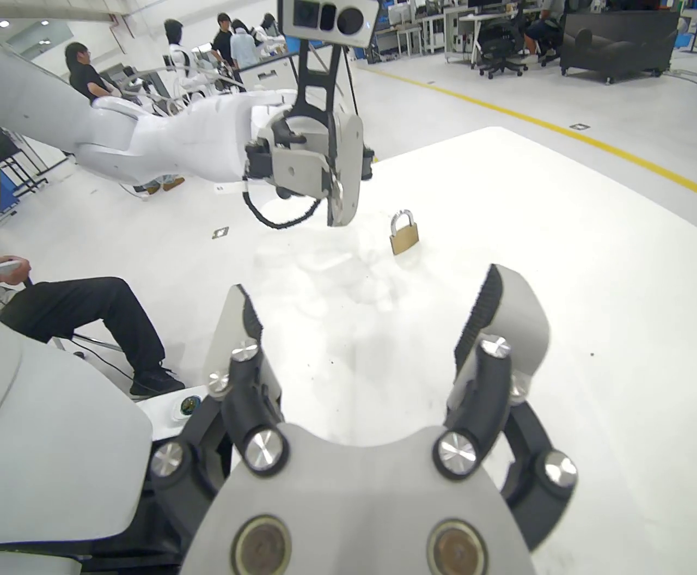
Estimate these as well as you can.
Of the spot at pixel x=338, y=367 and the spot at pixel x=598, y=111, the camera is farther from the spot at pixel x=598, y=111.
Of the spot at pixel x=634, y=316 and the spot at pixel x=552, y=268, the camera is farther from the spot at pixel x=552, y=268.
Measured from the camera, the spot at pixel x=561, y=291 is 0.279 m away.
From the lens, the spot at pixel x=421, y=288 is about 0.331 m away.
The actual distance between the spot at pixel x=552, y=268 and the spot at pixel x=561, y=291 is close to 0.036 m.
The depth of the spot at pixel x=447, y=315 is 0.295 m.
